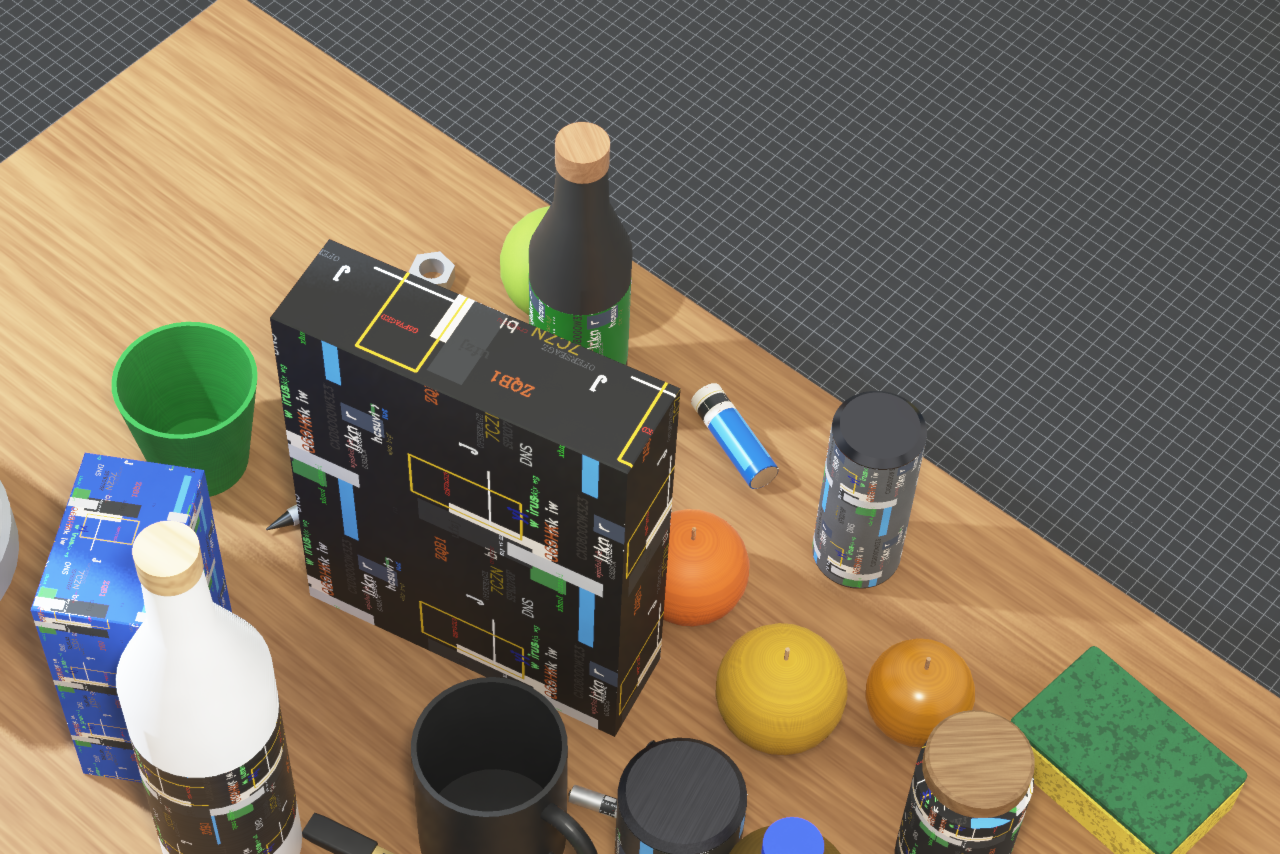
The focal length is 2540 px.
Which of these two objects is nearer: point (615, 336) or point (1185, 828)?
point (1185, 828)

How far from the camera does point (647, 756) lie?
1296 mm

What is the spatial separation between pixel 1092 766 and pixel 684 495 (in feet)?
0.985

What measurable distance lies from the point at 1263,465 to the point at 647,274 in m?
0.968

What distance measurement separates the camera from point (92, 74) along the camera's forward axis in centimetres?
263.0

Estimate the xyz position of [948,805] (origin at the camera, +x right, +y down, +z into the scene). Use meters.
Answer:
(0.157, 0.193, 1.294)

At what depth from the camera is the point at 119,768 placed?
1.402 m

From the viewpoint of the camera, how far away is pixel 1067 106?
104.20 inches

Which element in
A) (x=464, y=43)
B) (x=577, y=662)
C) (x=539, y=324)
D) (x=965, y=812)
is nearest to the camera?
(x=965, y=812)

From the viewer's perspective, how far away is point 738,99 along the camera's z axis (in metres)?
2.638

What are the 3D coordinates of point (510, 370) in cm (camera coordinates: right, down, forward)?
(-6.4, -2.8, 125.2)

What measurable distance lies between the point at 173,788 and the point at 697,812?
0.262 metres

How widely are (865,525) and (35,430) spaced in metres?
0.511

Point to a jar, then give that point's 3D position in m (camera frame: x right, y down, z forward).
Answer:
(968, 788), at (0.167, 0.184, 1.289)

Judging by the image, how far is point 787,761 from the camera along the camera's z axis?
1.433m

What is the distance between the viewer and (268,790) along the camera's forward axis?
1.296 meters

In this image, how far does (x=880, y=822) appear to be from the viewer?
1413 millimetres

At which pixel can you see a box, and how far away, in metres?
(478, 482), 1.293 metres
